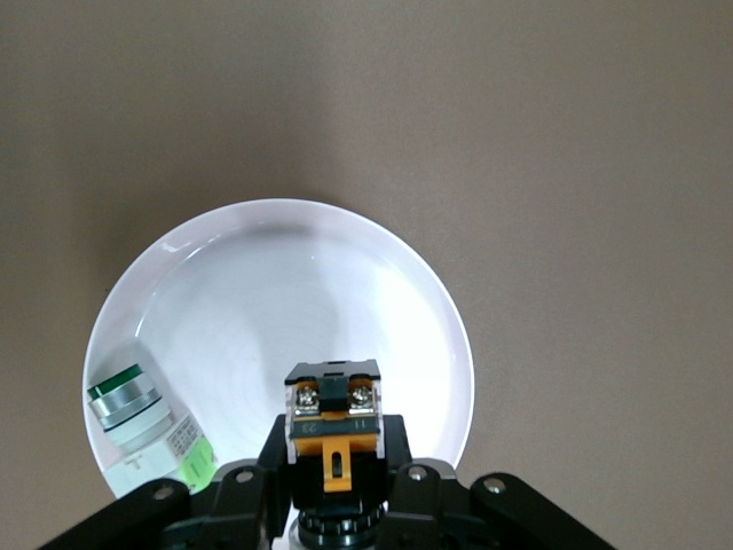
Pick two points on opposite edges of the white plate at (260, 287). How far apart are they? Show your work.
Actual span ≈ 17.6 cm
Opposite edges: (92, 336), (464, 330)
Span in pixels = √((464 - 92)² + (336 - 330)²) = 372 px
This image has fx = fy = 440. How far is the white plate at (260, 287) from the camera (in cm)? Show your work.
Depth = focal length · actual span / span in pixels = 440 · 17.6 / 372 = 20.8 cm
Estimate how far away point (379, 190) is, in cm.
22.6
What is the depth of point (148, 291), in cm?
21.5
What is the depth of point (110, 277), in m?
0.219
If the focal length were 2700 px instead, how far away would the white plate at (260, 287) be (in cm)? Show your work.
Depth = focal length · actual span / span in pixels = 2700 · 17.6 / 372 = 127.7 cm
